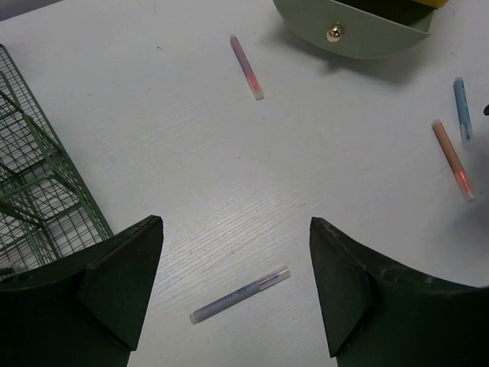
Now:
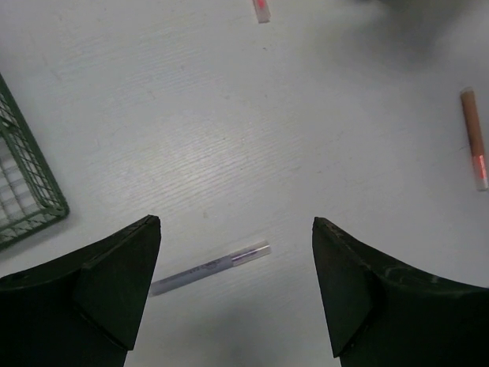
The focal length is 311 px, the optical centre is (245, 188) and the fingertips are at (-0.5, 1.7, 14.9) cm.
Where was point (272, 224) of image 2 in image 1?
[289, 252]
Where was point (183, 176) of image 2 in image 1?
[212, 222]
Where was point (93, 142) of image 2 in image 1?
[141, 205]
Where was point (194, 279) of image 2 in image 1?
[229, 305]
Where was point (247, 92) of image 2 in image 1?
[254, 151]
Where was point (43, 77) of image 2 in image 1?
[103, 162]
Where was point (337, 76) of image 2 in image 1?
[323, 128]
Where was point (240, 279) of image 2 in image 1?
[267, 301]
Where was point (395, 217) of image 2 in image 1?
[395, 235]
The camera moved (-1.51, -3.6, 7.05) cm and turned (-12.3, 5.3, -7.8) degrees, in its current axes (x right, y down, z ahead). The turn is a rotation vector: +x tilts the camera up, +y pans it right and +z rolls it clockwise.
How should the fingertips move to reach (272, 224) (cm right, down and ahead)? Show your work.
In image 1: (289, 252)
Lens distortion: small
Without the rotation = (289, 252) rotated by (12.3, -5.3, 7.8) degrees = (255, 188)
Disparity in y = 188 - 224 = -36 px
Pixels from centre = 188 - 188 = 0 px
Depth = (focal length * move down - pixels from centre * move ahead) / disparity = (311 * (-3.6) - 0 * 7.05) / (-36) = (-1119.6 - 0) / (-36) = -1119.6 / (-36) = 31.1 cm
Right of the camera = (x - centre x) * depth / focal length = (272 - 245) * 31.1 / 311 = 2.7 cm
Down from the camera = (y - centre y) * depth / focal length = (224 - 188) * 31.1 / 311 = 3.6 cm
From the fingertips = (right, down, depth) - fingertips = (2.7, 3.6, 31.1) - (-0.5, 1.7, 14.9) = (3.2, 1.9, 16.2) cm
Would closing now pinch that exact spot? no
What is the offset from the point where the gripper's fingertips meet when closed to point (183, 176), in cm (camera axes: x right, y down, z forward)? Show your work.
In image 1: (212, 222)
Lens distortion: small
Without the rotation = (212, 222) rotated by (12.3, -5.3, 7.8) degrees = (183, 148)
Disparity in y = 148 - 176 = -28 px
Pixels from centre = 148 - 188 = -40 px
Depth = (focal length * move down - pixels from centre * move ahead) / disparity = (311 * (-3.6) - (-40) * 7.05) / (-28) = (-1119.6 - (-282)) / (-28) = -837.6 / (-28) = 29.9 cm
Right of the camera = (x - centre x) * depth / focal length = (183 - 245) * 29.9 / 311 = -6.0 cm
Down from the camera = (y - centre y) * depth / focal length = (176 - 188) * 29.9 / 311 = -1.2 cm
From the fingertips = (right, down, depth) - fingertips = (-6.0, -1.2, 29.9) - (-0.5, 1.7, 14.9) = (-5.5, -2.9, 15.0) cm
Would closing now pinch that exact spot? no
